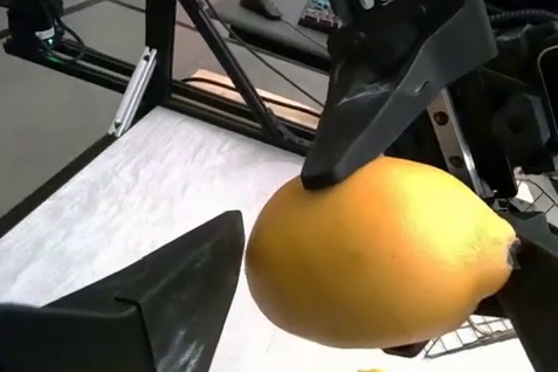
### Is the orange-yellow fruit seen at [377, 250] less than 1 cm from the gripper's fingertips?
no

